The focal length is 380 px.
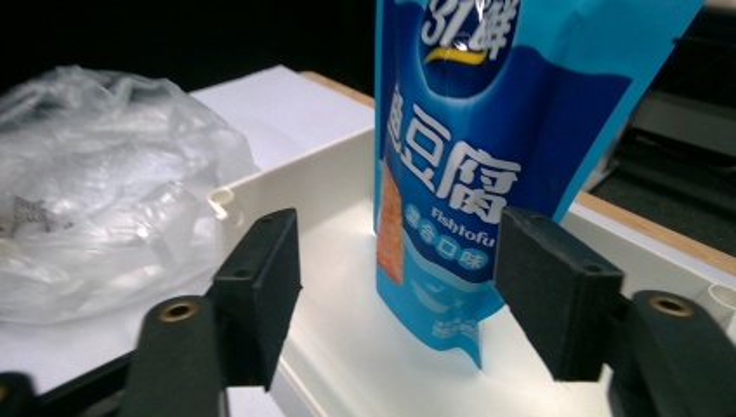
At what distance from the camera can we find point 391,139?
9.54 inches

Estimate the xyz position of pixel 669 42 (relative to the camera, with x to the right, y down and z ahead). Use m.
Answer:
(0.097, -0.053, 0.121)

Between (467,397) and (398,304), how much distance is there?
7.6cm

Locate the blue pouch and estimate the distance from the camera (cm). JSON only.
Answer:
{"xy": [485, 165], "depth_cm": 17.4}

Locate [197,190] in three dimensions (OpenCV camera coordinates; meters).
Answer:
(-0.124, -0.013, 0.274)

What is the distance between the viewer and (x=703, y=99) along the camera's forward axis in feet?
4.586

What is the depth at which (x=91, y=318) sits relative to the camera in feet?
0.945

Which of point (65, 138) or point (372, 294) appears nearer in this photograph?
point (372, 294)

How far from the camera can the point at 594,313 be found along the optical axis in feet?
0.229

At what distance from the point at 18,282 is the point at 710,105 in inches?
76.24

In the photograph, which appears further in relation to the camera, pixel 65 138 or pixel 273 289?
pixel 65 138

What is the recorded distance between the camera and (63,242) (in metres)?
0.247

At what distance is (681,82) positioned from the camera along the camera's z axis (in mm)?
1407

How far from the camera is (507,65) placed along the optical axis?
152 millimetres

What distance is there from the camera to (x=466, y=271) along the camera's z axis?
0.692 feet

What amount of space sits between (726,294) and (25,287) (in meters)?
0.432

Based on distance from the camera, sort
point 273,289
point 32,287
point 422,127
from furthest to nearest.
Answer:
1. point 32,287
2. point 422,127
3. point 273,289

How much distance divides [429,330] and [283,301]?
7.86 inches
